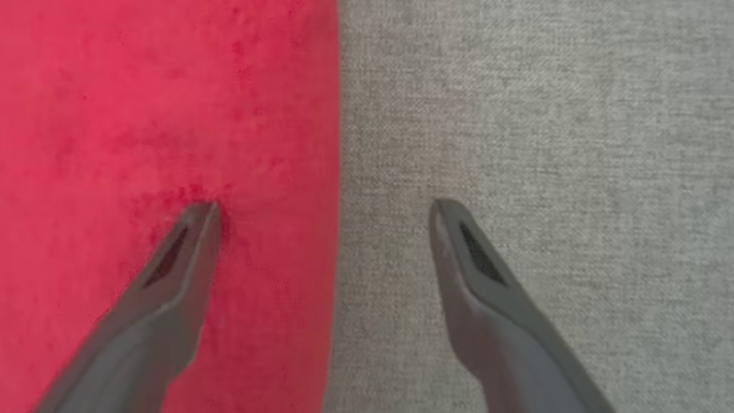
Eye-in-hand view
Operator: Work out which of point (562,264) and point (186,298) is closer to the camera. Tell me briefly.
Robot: The nearer one is point (186,298).
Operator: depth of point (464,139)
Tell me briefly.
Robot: Close to 13.6 cm.
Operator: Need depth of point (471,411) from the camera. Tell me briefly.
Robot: Its depth is about 13.2 cm.
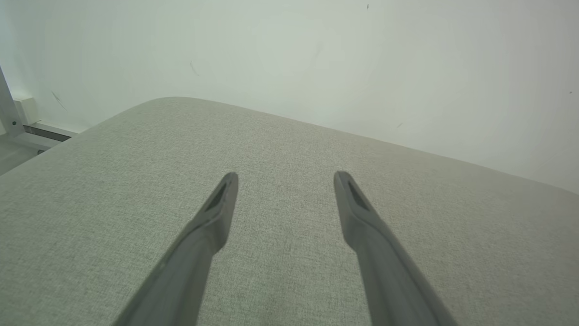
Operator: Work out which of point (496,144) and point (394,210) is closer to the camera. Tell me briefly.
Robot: The nearer one is point (394,210).
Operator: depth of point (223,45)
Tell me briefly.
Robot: Close to 59.8 cm.
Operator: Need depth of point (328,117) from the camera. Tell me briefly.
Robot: Its depth is about 66.2 cm.
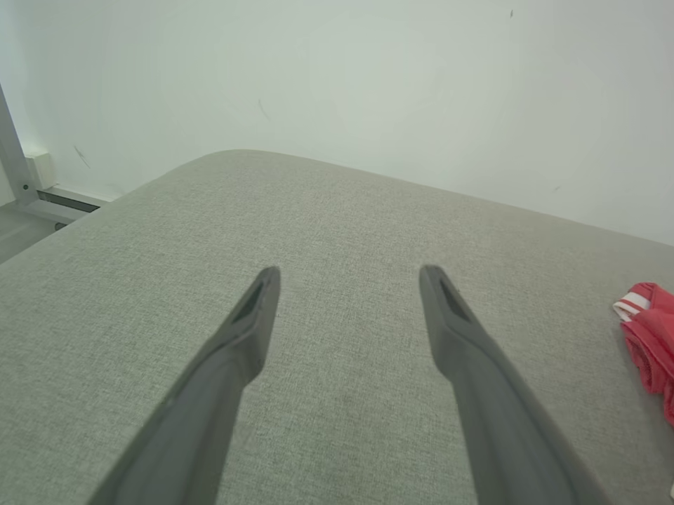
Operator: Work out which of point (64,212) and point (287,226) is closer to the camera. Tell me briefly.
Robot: The nearer one is point (287,226).
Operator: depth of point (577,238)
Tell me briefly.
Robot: Close to 39.4 cm.
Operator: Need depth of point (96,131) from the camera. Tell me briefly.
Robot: Its depth is about 77.6 cm.
